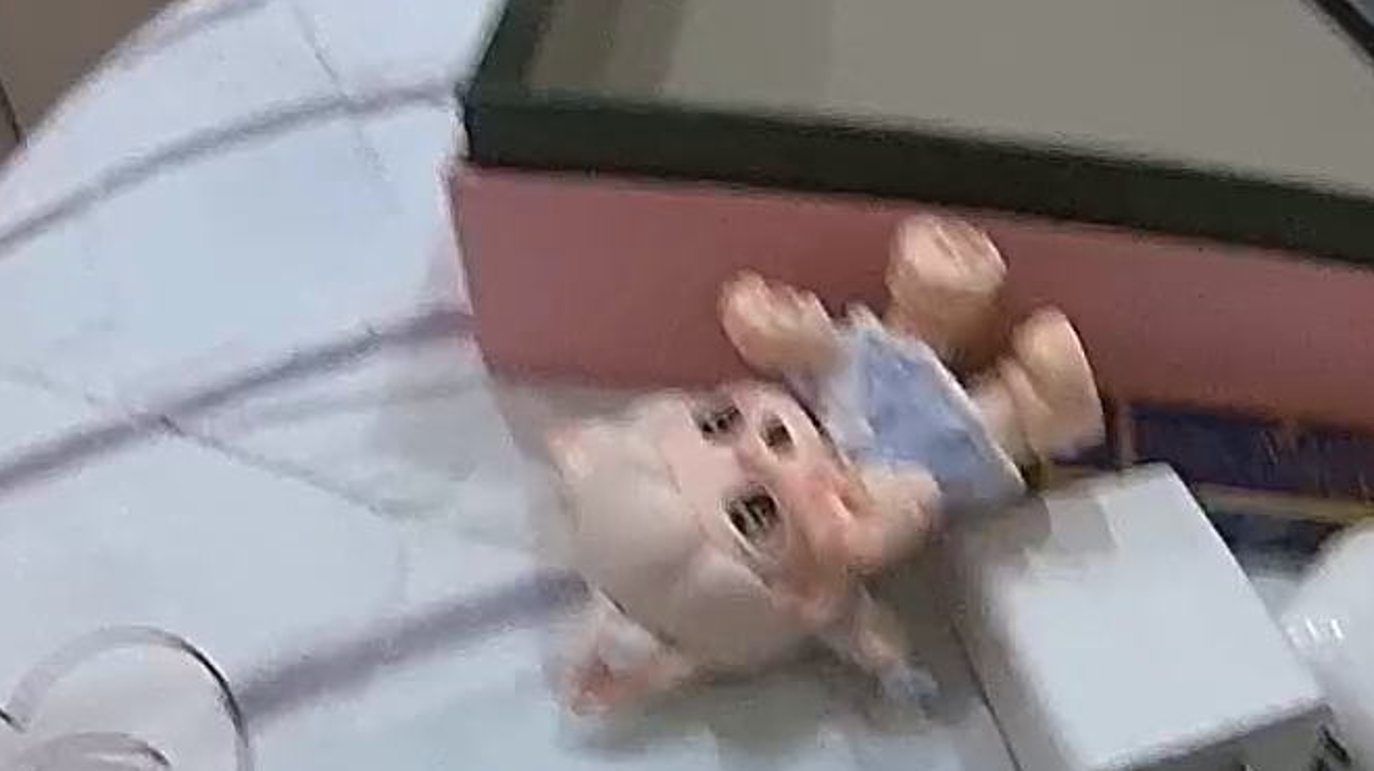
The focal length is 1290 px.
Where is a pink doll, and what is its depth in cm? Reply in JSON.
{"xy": [728, 515], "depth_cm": 17.1}
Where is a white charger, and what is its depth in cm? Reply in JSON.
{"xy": [1133, 665], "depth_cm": 17.0}
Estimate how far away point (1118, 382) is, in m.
0.209
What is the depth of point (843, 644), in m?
0.185
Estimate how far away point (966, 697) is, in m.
0.188
